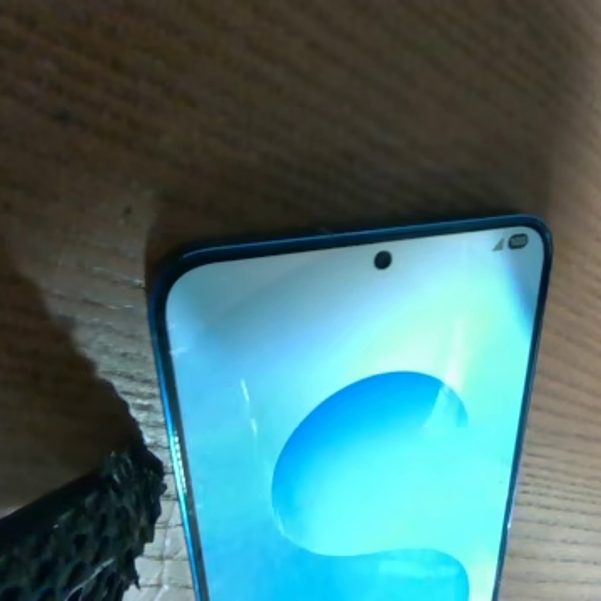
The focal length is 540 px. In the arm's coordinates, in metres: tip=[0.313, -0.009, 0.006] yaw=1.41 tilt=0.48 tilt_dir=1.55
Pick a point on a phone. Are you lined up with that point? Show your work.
Phone: at (348, 341)
Going straight down, the gripper lands at: (350, 453)
Offset right in the picture ≈ -0.001 m
Offset up in the picture ≈ 0.024 m
Picture right, in the arm's axes = (cos(yaw), sin(yaw)) = (cos(1.41), sin(1.41)) = (0.160, 0.987)
Picture up, in the arm's axes = (-sin(yaw), cos(yaw)) = (-0.987, 0.160)
Move = offset right · picture right + offset up · picture up = -0.001 · (0.160, 0.987) + 0.024 · (-0.987, 0.160) = (-0.024, 0.003) m
New position = tip + move = (0.313, -0.009) + (-0.024, 0.003) = (0.289, -0.006) m
Distance to move = √((-0.024)² + 0.003²) = 0.024 m
Lined up (within 0.02 m)? 0.024 ≥ 0.02, so no
